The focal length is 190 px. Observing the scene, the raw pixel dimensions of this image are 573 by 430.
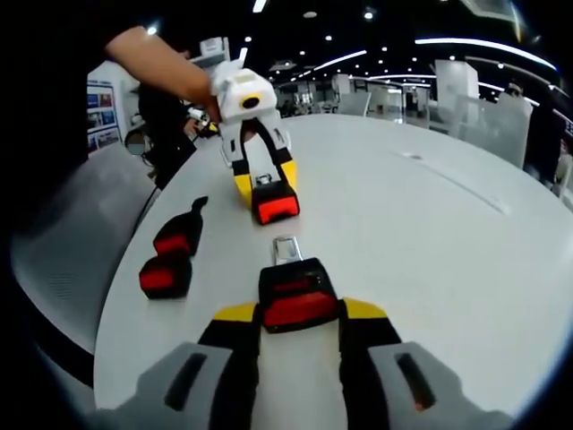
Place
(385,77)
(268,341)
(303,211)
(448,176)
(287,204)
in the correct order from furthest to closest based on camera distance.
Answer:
1. (385,77)
2. (448,176)
3. (303,211)
4. (287,204)
5. (268,341)

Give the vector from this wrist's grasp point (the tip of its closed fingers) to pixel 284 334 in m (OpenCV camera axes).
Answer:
(-0.010, 0.017, -0.012)

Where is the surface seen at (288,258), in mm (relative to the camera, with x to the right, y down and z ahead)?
(-4, 34, 167)

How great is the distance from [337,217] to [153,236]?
0.887ft

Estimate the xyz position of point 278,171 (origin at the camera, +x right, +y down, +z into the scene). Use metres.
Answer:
(-0.019, -0.068, 0.259)

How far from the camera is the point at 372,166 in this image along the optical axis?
0.344 m

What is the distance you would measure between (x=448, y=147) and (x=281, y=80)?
631.2cm

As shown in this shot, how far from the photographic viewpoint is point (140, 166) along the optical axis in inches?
14.52

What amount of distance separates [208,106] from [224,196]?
0.155 m

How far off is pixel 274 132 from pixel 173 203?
0.811ft

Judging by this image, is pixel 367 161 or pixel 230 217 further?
pixel 367 161

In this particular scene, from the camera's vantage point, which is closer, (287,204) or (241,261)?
(241,261)

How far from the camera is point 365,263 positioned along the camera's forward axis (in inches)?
6.11

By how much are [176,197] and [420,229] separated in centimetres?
43.3

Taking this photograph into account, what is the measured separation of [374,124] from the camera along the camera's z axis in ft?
2.760

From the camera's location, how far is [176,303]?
138 mm

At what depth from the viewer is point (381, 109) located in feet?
15.696

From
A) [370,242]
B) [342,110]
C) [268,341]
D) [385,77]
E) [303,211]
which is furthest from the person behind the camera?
[385,77]

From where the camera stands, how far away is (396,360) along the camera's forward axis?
0.046 m

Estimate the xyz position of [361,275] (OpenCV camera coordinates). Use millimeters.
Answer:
(57, 46, 146)

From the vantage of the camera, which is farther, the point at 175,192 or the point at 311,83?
the point at 311,83

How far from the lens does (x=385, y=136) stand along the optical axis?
0.575 metres

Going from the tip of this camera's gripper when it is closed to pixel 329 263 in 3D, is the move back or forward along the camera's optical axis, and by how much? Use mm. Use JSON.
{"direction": "forward", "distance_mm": 37}

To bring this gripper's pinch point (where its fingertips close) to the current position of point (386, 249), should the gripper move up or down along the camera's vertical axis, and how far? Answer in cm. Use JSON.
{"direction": "up", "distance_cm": 3.4}

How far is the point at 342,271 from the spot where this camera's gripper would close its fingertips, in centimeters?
5.0

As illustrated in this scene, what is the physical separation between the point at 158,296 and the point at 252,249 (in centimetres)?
10.9

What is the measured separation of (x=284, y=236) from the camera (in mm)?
201
